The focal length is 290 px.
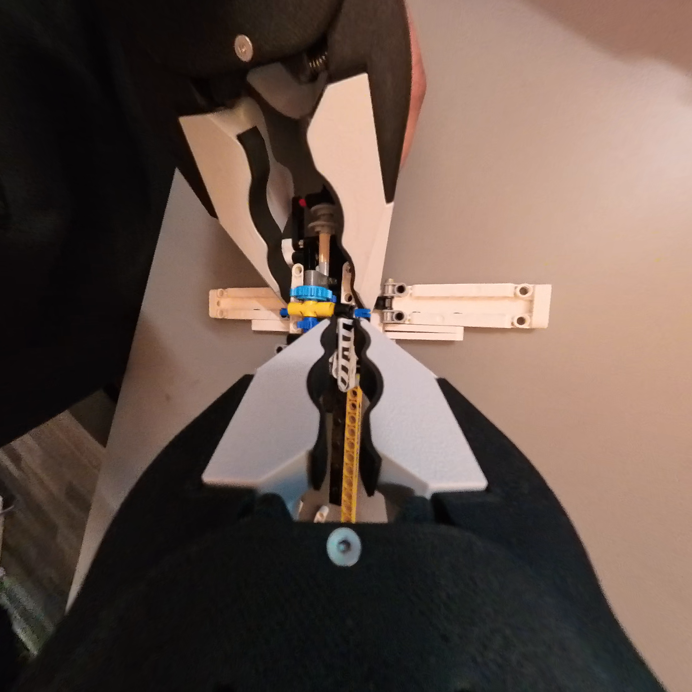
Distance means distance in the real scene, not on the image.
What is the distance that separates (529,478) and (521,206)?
14.8 cm

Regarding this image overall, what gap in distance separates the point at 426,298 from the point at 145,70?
0.160 metres

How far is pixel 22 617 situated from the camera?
8.722ft

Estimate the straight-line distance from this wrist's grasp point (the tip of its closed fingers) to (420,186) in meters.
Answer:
0.094

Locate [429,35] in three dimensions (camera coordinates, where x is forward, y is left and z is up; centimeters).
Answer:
(15.7, -4.5, 16.8)

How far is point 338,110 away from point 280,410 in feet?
0.333

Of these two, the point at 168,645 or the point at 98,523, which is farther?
the point at 98,523

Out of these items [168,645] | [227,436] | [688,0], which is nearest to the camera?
[168,645]

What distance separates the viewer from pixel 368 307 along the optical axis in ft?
0.528

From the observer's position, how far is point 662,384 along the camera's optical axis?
0.147m

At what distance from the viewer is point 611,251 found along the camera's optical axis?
145 millimetres

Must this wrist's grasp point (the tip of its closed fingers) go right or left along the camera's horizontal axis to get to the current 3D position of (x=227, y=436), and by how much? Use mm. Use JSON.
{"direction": "left", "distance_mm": 30}

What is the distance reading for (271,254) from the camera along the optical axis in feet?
0.490

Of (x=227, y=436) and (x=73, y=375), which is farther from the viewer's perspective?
(x=73, y=375)

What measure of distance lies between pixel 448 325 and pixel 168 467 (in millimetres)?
154

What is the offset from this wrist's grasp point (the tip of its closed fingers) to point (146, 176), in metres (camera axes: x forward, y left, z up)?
(0.085, 0.163, 0.124)

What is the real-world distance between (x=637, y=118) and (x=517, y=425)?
0.161 m

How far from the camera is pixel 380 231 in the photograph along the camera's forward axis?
12.6cm

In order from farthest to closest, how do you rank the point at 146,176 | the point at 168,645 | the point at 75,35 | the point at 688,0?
the point at 146,176 → the point at 75,35 → the point at 688,0 → the point at 168,645

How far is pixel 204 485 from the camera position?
0.063 meters

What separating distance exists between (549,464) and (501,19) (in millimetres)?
239

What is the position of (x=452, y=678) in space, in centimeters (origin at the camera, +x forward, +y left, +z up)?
(3.7, -1.4, -4.3)

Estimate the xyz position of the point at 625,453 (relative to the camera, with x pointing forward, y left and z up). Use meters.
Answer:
(0.158, -0.152, -0.058)

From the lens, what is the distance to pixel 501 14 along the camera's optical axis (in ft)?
0.473

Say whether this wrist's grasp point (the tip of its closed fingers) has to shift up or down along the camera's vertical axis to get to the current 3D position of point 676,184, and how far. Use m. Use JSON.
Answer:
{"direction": "up", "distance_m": 0.059}

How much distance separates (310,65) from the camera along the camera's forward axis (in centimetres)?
9.4

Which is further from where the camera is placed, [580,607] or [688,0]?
[688,0]
